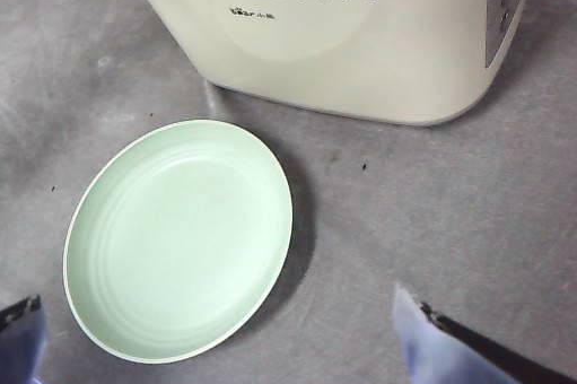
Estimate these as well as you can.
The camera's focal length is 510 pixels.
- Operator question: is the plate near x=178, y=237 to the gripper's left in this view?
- yes
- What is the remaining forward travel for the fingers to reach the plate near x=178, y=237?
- Measured along the approach axis, the fingertips are short of the plate near x=178, y=237 by 260 mm.
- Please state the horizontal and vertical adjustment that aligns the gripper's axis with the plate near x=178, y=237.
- Aligning the claw with the plate near x=178, y=237 in the gripper frame takes 36 mm left and 97 mm down.
